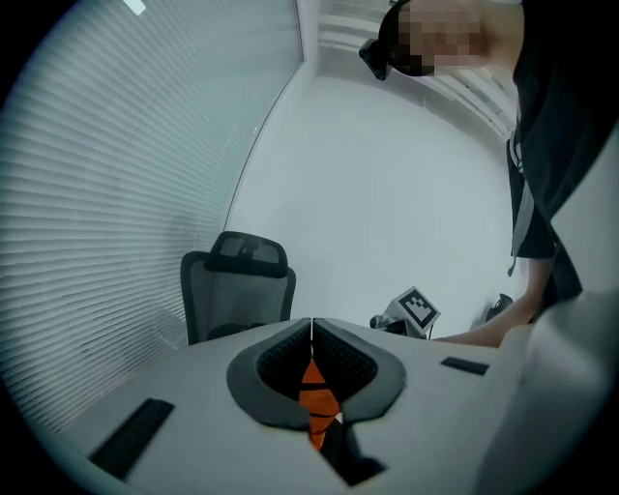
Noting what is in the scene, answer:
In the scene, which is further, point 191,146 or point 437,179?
point 437,179

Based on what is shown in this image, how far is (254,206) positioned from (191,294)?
22.02 inches

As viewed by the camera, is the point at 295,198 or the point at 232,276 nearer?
the point at 232,276

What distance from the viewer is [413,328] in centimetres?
15.7

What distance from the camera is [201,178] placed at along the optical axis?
0.47 m

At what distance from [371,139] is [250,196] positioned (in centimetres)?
88.1

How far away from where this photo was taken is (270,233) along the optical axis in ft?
2.67

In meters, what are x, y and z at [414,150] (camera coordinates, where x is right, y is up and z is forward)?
(0.753, 0.704, 0.819)

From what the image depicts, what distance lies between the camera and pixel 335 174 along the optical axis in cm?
81.9

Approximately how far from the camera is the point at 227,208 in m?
0.71

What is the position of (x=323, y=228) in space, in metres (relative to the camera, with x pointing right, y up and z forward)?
(0.071, 0.103, 0.828)

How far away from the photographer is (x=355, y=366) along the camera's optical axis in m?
0.06

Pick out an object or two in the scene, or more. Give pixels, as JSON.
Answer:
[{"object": "bag", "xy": [316, 398]}]

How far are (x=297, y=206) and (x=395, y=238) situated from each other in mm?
631

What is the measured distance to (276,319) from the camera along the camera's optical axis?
0.65 metres

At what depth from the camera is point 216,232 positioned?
679mm

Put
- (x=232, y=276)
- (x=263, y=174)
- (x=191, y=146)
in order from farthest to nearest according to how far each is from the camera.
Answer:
1. (x=263, y=174)
2. (x=232, y=276)
3. (x=191, y=146)

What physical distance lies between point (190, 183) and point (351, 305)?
1.01 meters
